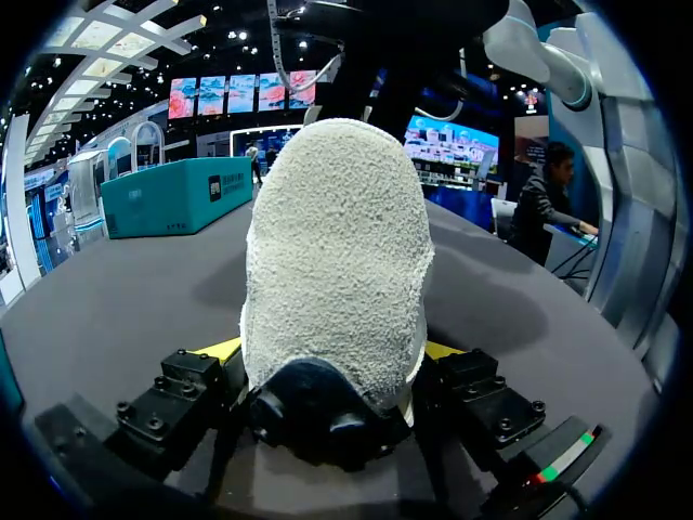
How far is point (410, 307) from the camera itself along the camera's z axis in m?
0.068

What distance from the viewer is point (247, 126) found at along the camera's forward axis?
444.0 centimetres

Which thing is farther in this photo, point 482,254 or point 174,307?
point 482,254

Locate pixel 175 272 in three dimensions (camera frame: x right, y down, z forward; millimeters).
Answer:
(-202, 16, 231)

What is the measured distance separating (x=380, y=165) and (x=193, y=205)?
0.404 m

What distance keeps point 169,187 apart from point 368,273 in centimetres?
42.9

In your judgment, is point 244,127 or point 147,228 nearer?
point 147,228

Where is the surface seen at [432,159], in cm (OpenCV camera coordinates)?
(107.5, -114.7, 230.9)

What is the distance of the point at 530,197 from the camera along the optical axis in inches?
38.76

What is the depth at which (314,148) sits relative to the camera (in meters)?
0.066

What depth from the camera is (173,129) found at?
4.010 m

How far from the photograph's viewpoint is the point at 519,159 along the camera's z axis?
300.9 cm

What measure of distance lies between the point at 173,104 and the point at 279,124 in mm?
3068

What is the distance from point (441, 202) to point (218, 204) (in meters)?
2.373

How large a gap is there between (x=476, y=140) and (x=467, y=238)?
2690mm

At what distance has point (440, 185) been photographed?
2.424 meters

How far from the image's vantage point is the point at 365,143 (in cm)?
6.6

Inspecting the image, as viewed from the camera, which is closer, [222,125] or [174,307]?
[174,307]

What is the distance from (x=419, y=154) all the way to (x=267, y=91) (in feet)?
13.634

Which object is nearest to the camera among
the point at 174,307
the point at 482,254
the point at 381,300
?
the point at 381,300

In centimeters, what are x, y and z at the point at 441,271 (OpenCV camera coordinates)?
(12.3, 1.4, 25.7)

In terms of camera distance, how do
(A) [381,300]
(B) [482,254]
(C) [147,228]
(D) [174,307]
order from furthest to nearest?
(C) [147,228]
(B) [482,254]
(D) [174,307]
(A) [381,300]

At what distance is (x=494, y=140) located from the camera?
2.128 metres
